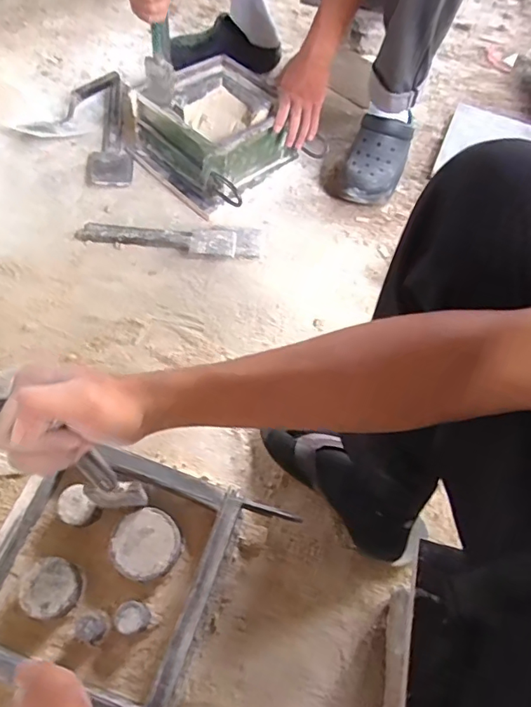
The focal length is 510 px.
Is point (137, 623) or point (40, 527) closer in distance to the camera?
point (137, 623)

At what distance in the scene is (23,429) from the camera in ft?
0.99

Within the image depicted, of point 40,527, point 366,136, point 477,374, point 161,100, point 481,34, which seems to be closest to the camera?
point 477,374

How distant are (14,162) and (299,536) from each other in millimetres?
847

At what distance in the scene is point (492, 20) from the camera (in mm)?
1378

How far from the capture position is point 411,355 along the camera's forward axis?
0.34m

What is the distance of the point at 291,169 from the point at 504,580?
2.836 feet

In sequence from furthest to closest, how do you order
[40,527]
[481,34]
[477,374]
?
1. [481,34]
2. [40,527]
3. [477,374]

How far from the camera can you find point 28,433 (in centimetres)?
29.9

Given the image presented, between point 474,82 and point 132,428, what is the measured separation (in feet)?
4.14

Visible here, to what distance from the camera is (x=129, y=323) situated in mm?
817

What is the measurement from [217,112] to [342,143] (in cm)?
28.7

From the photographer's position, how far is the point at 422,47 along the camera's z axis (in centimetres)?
78.1

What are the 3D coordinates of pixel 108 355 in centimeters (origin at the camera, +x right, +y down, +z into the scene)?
(-24.6, 0.2, 79.1)

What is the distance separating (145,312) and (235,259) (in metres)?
0.18

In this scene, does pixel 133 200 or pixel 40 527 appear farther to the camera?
pixel 133 200

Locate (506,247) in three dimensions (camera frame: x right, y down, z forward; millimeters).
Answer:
(177, -78, 372)

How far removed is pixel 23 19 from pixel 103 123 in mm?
448

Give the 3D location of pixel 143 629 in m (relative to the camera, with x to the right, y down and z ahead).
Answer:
(-0.129, 0.290, 0.532)

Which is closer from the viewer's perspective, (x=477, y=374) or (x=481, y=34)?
(x=477, y=374)

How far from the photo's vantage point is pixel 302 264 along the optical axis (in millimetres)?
892

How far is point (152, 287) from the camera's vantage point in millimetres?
855

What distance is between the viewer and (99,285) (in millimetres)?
851
